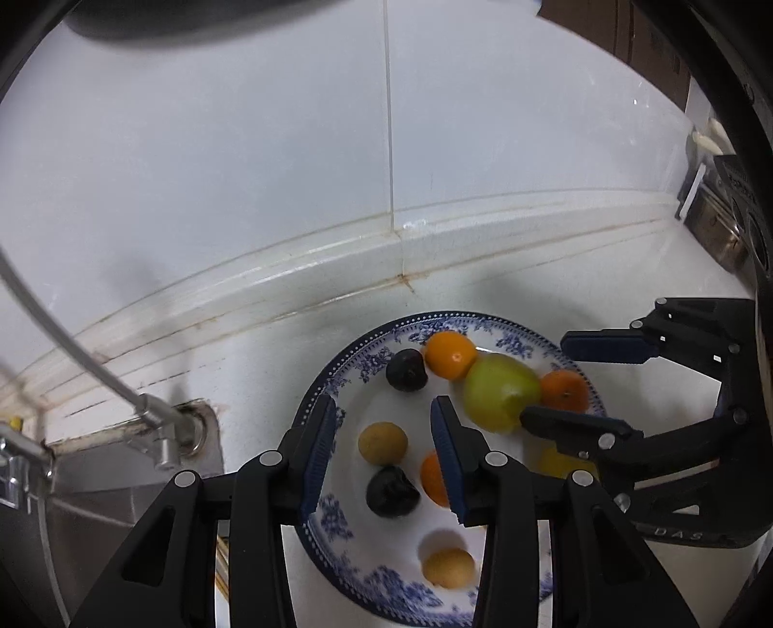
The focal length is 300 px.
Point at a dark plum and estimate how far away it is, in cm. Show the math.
Location: (407, 369)
Edge pixels: (400, 351), (410, 392)
Apparent span = sqrt((410 - 400)^2 + (392 - 351)^2) = 42 px
Physical span ≈ 2.8 cm
Distance = focal length * physical span / apparent span = 300 * 2.8 / 42 = 20.0 cm
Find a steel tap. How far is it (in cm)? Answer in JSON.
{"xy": [159, 429], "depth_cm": 15.8}
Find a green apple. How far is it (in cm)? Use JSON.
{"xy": [500, 396], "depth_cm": 15.5}
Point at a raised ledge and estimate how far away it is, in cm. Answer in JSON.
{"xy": [401, 242], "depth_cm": 24.1}
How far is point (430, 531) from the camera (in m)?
0.143
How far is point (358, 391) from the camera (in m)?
0.196
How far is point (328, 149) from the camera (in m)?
0.171
